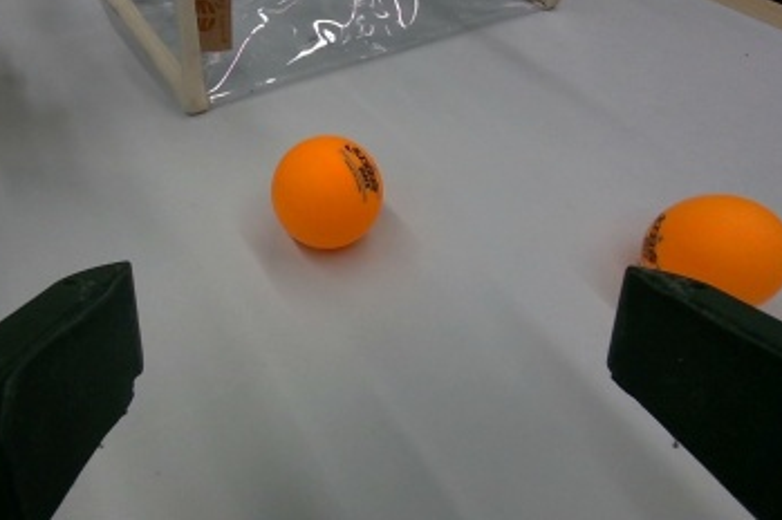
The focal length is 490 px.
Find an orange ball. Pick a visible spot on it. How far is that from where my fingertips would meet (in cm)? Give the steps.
Where the fingertips would meet: pixel (371, 278), depth: about 11.2 cm
Orange ball: pixel (328, 182), depth: about 15.9 cm
Ahead = object depth - fingertip depth = 15.9 - 11.2 = 4.7 cm
Right of the fingertips: about -1.0 cm
Down from the fingertips: about -2.9 cm
Total distance = sqrt(ahead^2 + right^2 + down^2) = sqrt(4.7^2 + (-1.0)^2 + (-2.9)^2) = 5.6 cm
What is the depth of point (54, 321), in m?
0.064
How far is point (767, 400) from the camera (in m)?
0.065
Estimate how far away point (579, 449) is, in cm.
14.0
